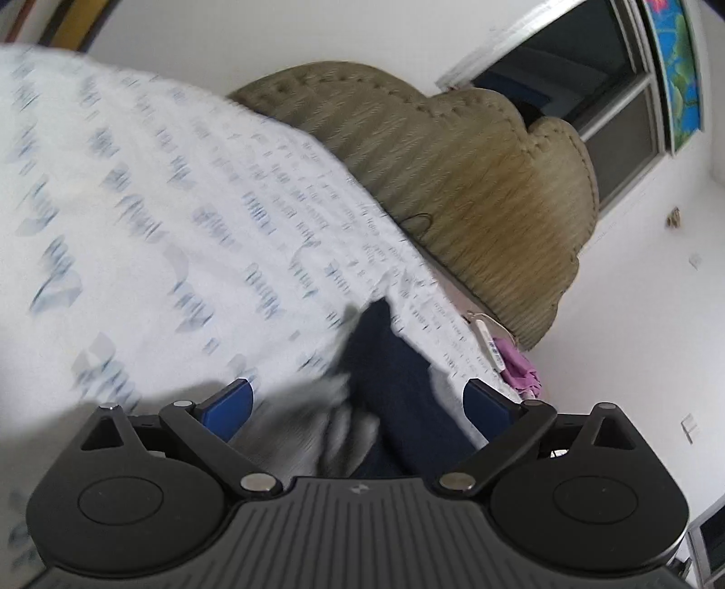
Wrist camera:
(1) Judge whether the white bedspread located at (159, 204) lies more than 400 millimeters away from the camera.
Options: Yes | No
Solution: No
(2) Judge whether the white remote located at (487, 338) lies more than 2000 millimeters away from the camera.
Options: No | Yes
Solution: No
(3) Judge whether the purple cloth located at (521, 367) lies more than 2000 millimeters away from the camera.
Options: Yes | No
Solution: No
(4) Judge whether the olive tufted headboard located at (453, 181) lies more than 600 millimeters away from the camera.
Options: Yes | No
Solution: Yes
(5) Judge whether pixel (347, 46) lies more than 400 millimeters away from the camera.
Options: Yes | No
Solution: Yes
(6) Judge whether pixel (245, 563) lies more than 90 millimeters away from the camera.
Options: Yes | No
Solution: No
